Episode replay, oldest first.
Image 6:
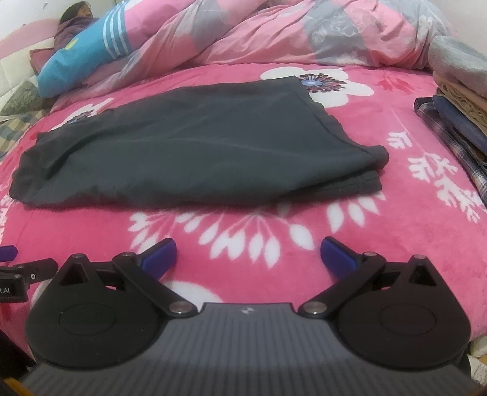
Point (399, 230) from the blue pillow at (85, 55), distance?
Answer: The Euclidean distance from point (399, 230) to the blue pillow at (85, 55) measures 824 millimetres.
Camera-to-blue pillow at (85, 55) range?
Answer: From the lens, the blue pillow at (85, 55) is about 472 millimetres away.
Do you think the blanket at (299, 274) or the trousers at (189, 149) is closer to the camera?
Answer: When the blanket at (299, 274) and the trousers at (189, 149) are compared by distance to the camera, the closer is the blanket.
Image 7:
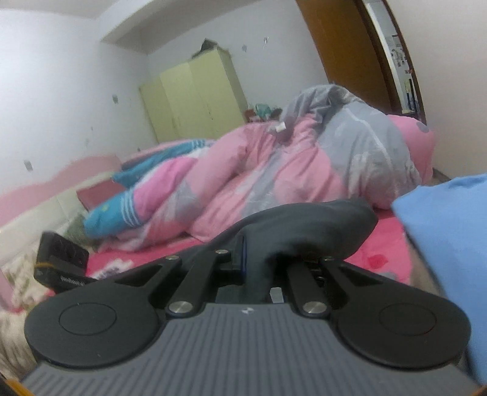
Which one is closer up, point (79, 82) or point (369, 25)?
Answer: Of the two, point (79, 82) and point (369, 25), the one nearest the camera is point (79, 82).
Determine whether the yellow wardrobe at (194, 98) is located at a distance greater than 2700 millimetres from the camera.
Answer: No
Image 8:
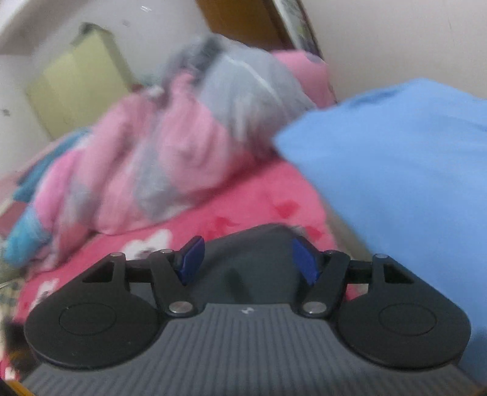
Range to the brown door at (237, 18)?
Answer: Seen from the camera, the brown door at (237, 18) lies at a depth of 1768 millimetres.
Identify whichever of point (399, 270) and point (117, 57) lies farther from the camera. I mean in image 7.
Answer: Out of point (399, 270) and point (117, 57), the one further from the camera is point (117, 57).
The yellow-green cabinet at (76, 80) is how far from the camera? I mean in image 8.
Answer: Relative to the camera, the yellow-green cabinet at (76, 80) sits at a depth of 1501 millimetres.
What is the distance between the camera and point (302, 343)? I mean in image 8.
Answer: The scene depth at point (302, 343) is 45 millimetres.
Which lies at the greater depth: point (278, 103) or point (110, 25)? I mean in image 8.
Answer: In terms of distance to the camera, between point (278, 103) and point (110, 25) the larger belongs to point (110, 25).
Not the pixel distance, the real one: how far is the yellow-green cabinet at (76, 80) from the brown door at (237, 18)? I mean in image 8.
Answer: Measured point to point, the yellow-green cabinet at (76, 80) and the brown door at (237, 18) are 1667 millimetres apart.
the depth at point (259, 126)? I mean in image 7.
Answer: Point (259, 126) lies at roughly 888 millimetres from the camera.
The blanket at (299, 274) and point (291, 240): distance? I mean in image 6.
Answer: The blanket at (299, 274) and point (291, 240) are 26 millimetres apart.
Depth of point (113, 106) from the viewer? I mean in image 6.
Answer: Point (113, 106) sits 467 millimetres from the camera.
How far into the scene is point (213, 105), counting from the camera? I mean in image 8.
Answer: The distance between the lens and point (213, 105) is 525 millimetres.
